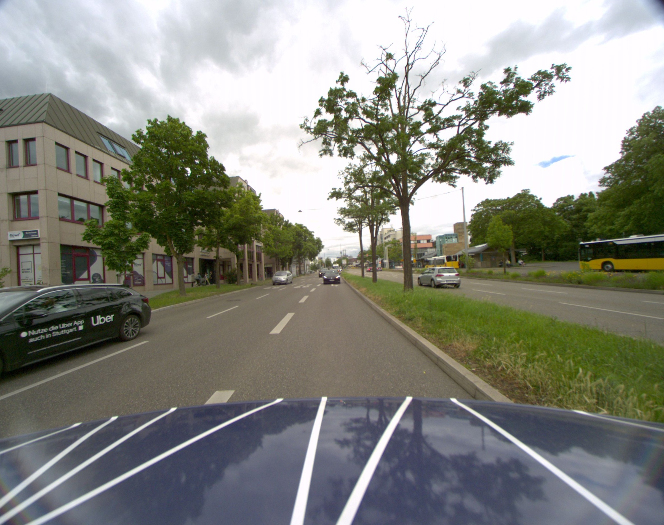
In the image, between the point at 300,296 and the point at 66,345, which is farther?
the point at 300,296

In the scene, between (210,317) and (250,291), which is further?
(250,291)

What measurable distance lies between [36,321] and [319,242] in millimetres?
69222

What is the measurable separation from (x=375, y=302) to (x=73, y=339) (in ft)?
30.7

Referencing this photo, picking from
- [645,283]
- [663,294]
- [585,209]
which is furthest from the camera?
[585,209]

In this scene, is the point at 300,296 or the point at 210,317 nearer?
the point at 210,317

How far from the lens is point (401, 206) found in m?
12.1

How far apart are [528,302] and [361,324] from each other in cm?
791

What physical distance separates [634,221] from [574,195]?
42098 mm

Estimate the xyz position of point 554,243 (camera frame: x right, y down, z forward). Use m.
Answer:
(50.37, -4.16, 58.62)

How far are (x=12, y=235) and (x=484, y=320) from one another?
25.3m

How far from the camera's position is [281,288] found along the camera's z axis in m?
23.3

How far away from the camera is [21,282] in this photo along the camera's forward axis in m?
15.4

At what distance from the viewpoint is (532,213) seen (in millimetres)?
38025

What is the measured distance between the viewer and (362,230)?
2985cm

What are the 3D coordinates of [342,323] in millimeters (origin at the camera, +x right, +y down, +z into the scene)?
(310, 1875, 7658)

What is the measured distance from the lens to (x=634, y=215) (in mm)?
24344

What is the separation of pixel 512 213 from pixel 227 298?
43392mm

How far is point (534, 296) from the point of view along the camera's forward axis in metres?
12.5

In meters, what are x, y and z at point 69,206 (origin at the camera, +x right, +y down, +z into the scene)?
(-19.70, -4.13, 18.37)

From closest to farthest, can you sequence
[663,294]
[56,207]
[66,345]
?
[66,345] < [663,294] < [56,207]

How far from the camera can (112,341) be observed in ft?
17.6

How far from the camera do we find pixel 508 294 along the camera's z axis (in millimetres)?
13641
